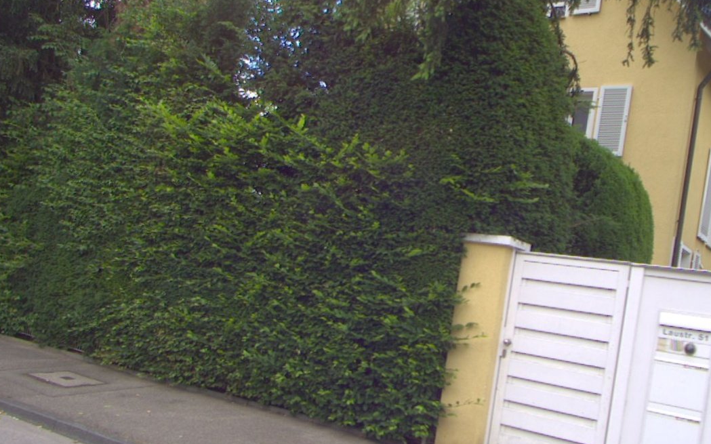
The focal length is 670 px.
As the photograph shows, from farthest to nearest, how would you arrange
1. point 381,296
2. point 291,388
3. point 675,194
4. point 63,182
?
1. point 675,194
2. point 63,182
3. point 291,388
4. point 381,296

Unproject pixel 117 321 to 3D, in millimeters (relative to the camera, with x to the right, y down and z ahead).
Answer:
(-2993, 1225, 8569)

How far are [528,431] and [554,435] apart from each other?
24 cm

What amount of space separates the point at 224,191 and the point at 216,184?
33 cm

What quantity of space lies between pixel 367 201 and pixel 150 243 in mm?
3111

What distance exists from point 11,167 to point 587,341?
8689mm

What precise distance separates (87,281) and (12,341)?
6.24 feet

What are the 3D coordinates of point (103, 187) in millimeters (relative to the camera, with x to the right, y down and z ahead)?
(-3188, -395, 8851)

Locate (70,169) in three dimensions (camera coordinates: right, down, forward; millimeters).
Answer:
(-3797, -656, 9378)

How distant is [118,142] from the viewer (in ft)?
28.9

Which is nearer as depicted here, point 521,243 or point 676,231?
point 521,243

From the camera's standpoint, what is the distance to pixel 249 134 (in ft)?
24.2

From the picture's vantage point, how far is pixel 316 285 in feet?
22.2

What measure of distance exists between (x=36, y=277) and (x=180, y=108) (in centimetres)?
335

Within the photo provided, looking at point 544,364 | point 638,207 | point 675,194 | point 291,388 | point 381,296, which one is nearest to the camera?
point 544,364

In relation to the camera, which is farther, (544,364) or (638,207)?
(638,207)

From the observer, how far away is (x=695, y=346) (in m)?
4.96

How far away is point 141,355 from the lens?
8267 millimetres

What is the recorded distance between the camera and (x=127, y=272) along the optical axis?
330 inches

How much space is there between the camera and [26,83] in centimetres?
1022

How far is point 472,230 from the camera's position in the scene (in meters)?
5.96

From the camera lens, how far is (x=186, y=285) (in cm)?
766
